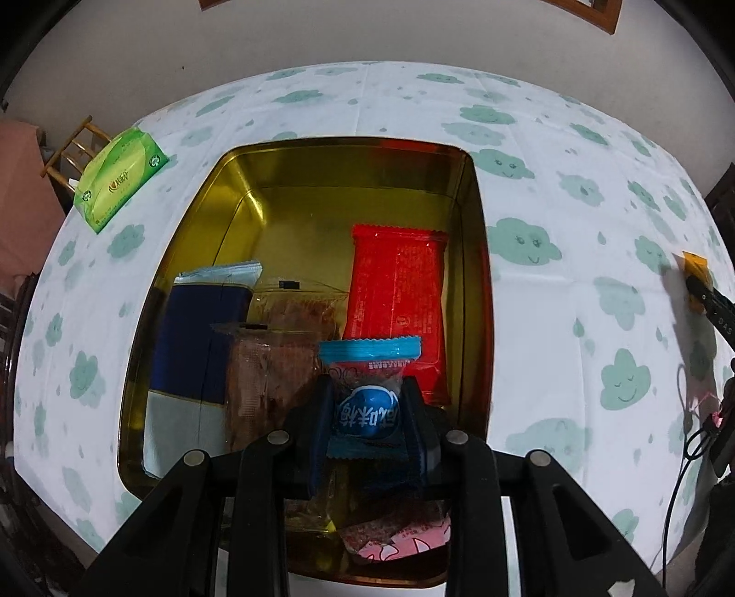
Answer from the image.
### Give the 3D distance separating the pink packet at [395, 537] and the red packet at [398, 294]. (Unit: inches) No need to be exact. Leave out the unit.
5

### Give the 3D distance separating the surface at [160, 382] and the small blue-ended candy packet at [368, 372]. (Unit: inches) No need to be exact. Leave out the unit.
4

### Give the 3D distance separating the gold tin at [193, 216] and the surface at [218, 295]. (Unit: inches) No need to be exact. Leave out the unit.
3

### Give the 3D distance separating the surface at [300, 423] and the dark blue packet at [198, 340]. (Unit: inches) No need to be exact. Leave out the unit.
3

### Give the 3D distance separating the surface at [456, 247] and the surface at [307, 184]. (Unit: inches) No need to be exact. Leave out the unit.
5

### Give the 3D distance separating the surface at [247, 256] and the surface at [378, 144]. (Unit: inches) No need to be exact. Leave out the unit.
5

